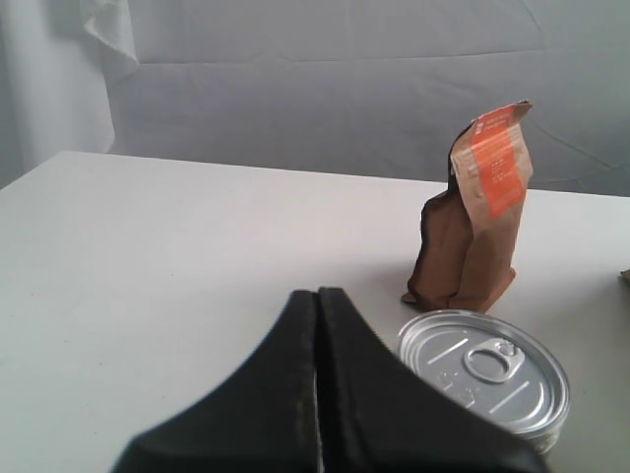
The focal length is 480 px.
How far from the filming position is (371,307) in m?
0.426

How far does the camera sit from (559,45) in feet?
2.611

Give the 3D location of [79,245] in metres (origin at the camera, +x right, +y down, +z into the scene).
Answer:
(-0.236, 0.032, 0.494)

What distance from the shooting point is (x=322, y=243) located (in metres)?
0.514

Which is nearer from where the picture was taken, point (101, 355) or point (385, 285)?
point (101, 355)

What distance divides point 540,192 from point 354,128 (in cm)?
35.9

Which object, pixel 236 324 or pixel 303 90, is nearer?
pixel 236 324

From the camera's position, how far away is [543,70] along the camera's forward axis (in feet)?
2.675

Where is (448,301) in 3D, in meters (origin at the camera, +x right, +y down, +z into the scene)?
(0.112, 0.071, 0.402)

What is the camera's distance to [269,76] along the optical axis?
2.813 feet

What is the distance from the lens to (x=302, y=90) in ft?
2.828

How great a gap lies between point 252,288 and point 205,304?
0.150 ft

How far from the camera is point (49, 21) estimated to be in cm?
78.5

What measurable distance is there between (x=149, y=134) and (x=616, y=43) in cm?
82.6

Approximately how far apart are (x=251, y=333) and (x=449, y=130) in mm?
611

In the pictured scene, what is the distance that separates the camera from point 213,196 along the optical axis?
598mm

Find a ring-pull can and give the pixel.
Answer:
(484, 370)

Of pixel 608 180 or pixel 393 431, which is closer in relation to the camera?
pixel 393 431
